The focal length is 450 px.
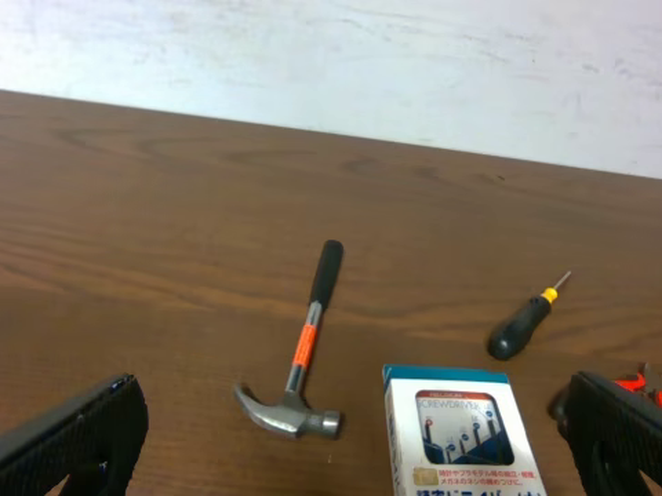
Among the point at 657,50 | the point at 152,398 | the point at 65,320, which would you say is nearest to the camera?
the point at 152,398

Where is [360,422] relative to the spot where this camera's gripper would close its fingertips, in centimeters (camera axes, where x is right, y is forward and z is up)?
(1.5, 17.3, -7.0)

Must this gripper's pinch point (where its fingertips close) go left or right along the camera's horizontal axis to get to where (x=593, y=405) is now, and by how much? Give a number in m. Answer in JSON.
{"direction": "right", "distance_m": 0.047}

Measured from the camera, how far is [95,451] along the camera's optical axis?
0.081 metres

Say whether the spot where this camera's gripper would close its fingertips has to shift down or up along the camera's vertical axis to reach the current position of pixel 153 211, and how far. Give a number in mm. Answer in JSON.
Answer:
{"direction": "up", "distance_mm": 68}

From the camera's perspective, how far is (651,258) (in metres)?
0.441

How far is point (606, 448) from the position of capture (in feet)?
0.262

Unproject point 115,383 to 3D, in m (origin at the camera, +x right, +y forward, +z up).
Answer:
(-0.042, 0.088, -0.026)

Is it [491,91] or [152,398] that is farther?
[491,91]

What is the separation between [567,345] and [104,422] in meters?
0.338

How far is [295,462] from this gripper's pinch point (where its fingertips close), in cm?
17.4

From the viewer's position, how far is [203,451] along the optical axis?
246 mm

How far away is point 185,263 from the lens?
14.36 inches

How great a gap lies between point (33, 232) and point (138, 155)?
0.513 ft

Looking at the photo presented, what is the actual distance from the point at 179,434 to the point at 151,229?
0.202 meters

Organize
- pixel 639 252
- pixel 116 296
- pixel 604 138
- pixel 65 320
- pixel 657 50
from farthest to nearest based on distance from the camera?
1. pixel 604 138
2. pixel 657 50
3. pixel 639 252
4. pixel 116 296
5. pixel 65 320

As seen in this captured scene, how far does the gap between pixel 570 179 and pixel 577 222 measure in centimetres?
11.1

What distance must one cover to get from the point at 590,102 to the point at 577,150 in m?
0.066

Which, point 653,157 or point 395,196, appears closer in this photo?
point 395,196

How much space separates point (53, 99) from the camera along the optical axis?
594 mm

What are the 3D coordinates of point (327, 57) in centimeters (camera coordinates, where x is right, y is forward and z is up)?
(-0.4, 53.9, 23.1)

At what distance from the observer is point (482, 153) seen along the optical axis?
1.962ft

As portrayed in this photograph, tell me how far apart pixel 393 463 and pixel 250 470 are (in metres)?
0.077

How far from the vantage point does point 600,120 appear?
552 millimetres

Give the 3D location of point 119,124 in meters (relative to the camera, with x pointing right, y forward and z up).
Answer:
(-0.259, 0.555, 0.152)

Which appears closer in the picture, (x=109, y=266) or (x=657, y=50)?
(x=109, y=266)

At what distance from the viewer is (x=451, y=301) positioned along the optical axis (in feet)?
1.185
